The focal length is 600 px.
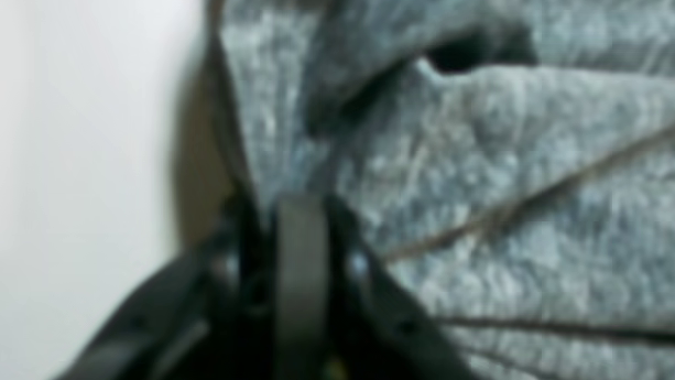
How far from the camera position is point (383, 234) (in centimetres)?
14.6

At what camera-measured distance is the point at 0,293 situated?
0.416 ft

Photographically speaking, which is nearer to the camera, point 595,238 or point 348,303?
point 348,303

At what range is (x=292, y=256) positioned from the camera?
9.9 centimetres

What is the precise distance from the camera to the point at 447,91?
0.483ft

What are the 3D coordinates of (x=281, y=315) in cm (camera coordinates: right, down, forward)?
(-0.9, 2.1, 9.6)

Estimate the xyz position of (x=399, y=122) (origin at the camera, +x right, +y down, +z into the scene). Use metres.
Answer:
(0.013, -0.015, 0.142)

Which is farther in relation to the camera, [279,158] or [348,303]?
[279,158]

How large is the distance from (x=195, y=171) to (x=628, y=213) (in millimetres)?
119

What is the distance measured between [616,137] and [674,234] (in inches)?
1.46

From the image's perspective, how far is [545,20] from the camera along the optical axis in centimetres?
18.6

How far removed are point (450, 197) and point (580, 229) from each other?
4.4cm

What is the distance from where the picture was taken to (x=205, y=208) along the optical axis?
14.3 centimetres

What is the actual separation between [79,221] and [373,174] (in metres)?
0.069

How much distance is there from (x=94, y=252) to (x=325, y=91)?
65 millimetres

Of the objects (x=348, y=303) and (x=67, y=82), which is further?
(x=67, y=82)

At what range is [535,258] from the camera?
164 mm

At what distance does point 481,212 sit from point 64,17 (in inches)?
4.33

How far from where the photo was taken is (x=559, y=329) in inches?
6.55

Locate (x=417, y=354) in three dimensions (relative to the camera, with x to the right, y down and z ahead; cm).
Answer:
(1.1, 2.2, 7.9)

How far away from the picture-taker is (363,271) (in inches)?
3.83
